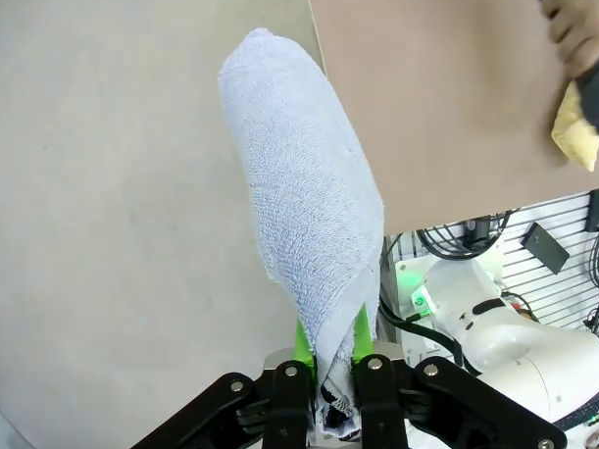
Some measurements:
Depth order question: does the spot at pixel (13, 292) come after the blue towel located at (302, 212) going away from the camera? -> Yep
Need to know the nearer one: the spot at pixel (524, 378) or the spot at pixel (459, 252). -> The spot at pixel (524, 378)
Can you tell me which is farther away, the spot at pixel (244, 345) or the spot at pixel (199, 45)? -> The spot at pixel (244, 345)
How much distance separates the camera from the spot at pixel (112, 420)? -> 1.85 meters
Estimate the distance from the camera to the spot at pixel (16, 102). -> 1.25 meters
